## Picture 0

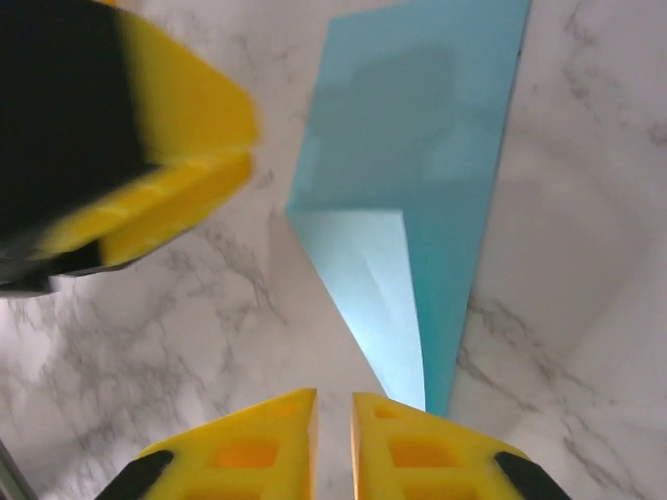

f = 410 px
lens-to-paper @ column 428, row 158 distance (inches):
6.8
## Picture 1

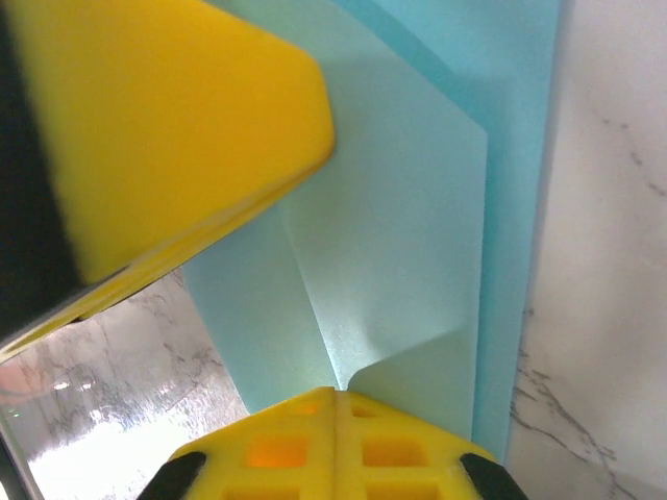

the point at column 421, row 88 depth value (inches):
2.8
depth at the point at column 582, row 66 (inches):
2.3
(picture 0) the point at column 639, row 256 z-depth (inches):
5.0
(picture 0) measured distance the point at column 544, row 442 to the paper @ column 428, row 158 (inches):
4.5
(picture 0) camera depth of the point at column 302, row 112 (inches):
8.4
